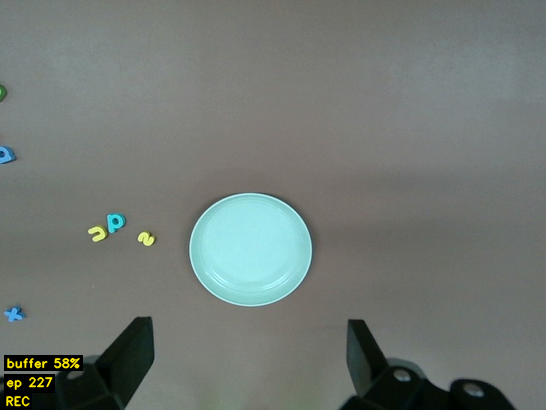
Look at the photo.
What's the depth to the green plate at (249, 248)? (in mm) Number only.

557

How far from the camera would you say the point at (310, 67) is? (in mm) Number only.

485

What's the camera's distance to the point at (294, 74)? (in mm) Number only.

487

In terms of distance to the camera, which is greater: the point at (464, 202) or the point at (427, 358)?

point at (427, 358)

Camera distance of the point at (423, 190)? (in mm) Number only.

542

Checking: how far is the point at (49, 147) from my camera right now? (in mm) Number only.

504

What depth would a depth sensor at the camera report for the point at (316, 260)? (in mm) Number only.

571

